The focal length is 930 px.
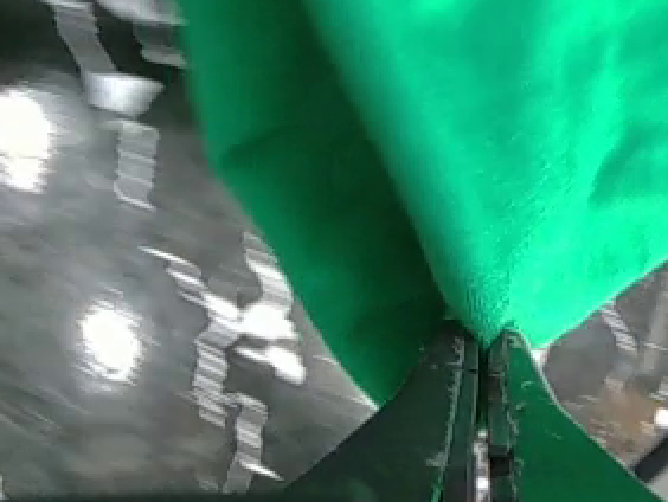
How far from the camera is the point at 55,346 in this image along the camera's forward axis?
0.19 meters

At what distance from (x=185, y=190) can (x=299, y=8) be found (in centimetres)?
4.2

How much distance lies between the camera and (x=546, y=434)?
0.10 meters

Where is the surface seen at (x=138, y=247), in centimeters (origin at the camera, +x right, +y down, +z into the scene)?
(-3.7, -0.1, 18.7)

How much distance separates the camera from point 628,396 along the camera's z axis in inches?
14.64

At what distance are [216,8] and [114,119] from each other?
29mm

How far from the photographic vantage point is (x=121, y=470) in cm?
21.6

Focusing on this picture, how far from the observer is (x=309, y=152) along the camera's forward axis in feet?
0.64

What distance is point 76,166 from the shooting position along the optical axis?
0.17 metres

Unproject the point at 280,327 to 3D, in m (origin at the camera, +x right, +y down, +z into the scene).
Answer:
(-0.012, 0.018, 0.222)

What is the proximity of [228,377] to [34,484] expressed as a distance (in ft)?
0.15

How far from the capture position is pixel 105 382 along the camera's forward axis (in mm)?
199

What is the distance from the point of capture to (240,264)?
204 millimetres

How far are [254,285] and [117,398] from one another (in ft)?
0.12

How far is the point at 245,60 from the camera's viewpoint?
0.19 meters

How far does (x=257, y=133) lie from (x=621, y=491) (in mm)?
128

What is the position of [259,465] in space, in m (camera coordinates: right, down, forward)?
(-0.018, 0.055, 0.243)

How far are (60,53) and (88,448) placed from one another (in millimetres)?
88
